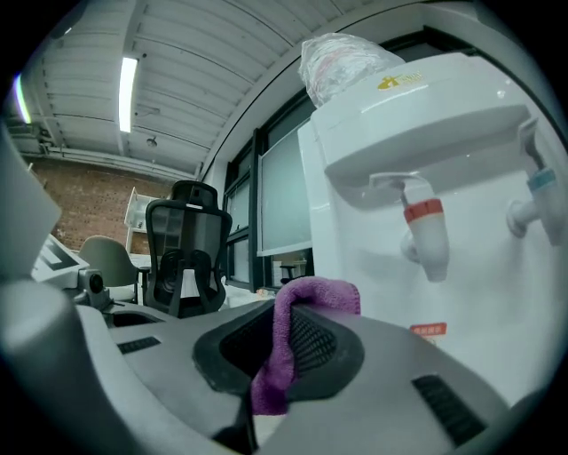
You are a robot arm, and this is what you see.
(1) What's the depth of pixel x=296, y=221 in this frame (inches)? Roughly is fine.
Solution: Depth: 42 in.
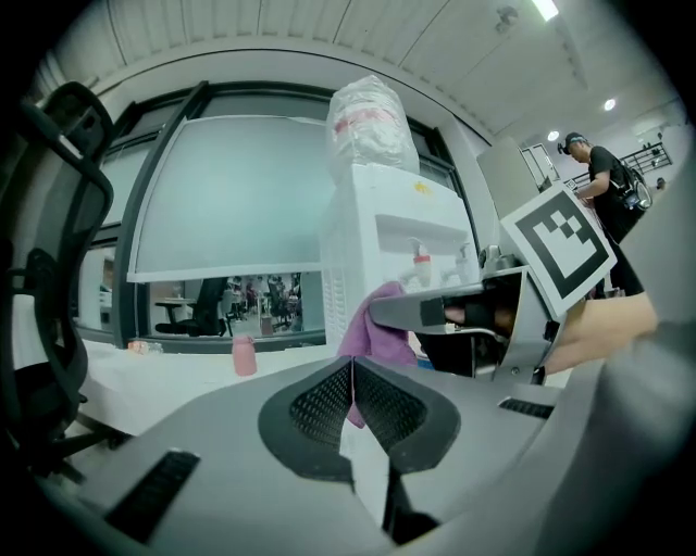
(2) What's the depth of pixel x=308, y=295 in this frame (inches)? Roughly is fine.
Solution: Depth: 37 in.
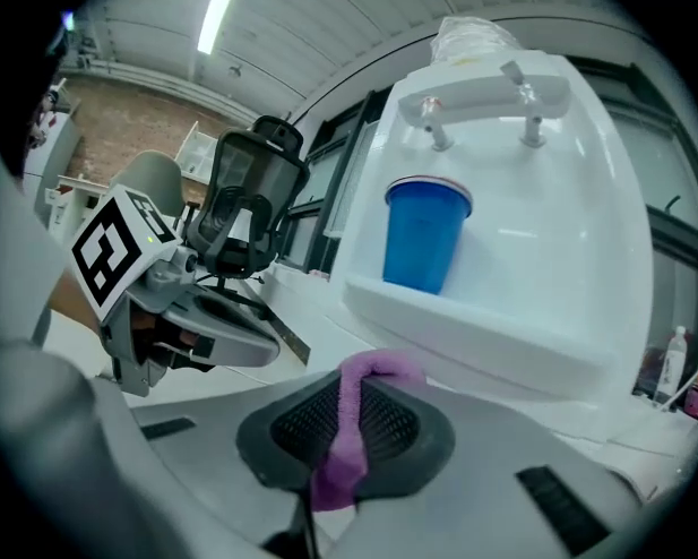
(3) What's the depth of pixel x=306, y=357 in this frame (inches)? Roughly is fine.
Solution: Depth: 29 in.
